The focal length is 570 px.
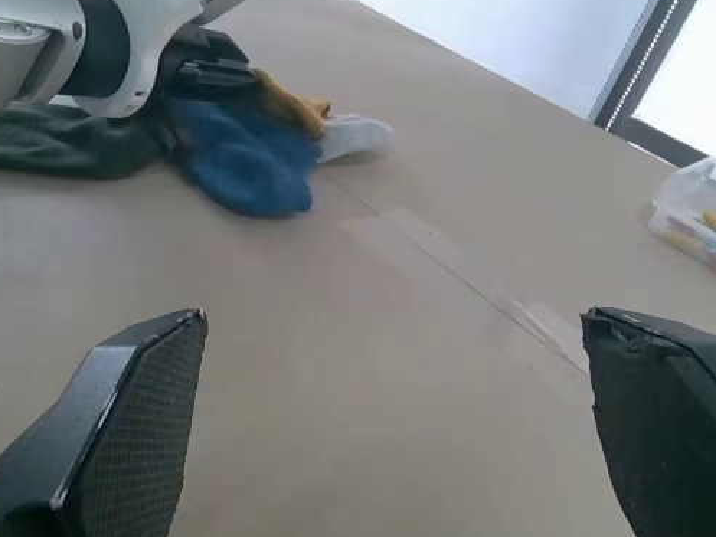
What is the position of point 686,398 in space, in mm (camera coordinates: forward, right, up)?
(71, 40, -16)

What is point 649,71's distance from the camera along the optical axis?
0.723m

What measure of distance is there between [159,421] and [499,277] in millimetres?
289

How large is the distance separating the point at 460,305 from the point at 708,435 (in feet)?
0.802

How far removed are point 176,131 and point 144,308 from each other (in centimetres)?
13.9

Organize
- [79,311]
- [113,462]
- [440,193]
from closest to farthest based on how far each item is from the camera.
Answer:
1. [113,462]
2. [79,311]
3. [440,193]

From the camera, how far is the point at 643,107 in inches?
29.78

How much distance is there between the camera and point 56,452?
2.33 inches

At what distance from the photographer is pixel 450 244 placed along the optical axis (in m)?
0.359

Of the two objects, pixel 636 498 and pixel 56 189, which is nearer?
pixel 636 498

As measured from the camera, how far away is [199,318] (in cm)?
9.9

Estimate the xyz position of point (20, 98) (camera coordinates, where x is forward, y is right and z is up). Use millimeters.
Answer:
(249, -152, 77)

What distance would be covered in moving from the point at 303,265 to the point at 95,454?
24.3cm

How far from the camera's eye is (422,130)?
494mm

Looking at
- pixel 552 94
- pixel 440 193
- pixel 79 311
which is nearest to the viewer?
pixel 79 311

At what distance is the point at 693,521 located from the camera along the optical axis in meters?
0.069

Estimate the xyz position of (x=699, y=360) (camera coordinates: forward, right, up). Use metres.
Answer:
(0.073, 0.043, -0.012)

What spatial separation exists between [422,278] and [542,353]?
0.075m

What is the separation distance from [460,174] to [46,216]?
0.952ft

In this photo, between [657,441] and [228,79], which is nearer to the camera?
[657,441]

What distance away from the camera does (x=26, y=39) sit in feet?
0.738

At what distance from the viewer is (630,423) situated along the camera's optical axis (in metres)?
0.084

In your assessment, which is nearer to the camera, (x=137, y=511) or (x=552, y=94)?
(x=137, y=511)
